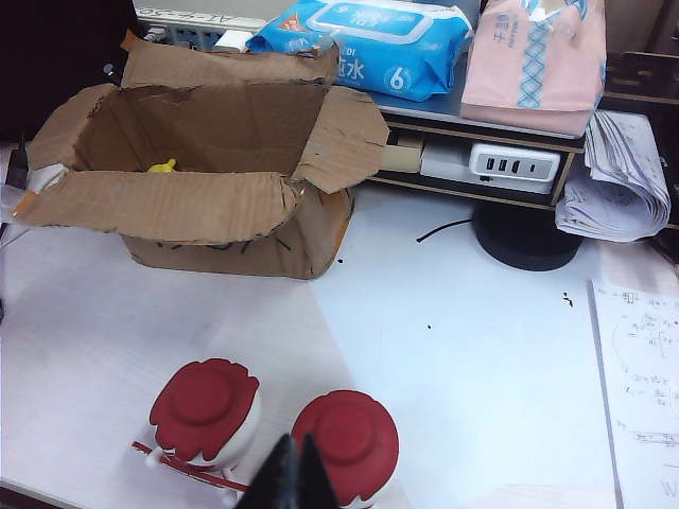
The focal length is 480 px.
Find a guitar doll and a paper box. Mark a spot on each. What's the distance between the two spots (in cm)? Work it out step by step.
Guitar doll: pixel (347, 441), depth ≈ 26.9 cm
Paper box: pixel (202, 208), depth ≈ 33.9 cm
Gap across the image ≈ 17.0 cm
Depth gap = 33.9 − 26.9 = 7.0 cm
Distance = √(gap across the image² + depth gap²) = √(17.0² + 7.0²) = 18.4 cm
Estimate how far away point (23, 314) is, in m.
0.432
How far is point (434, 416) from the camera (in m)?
0.358
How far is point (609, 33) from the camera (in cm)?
54.9
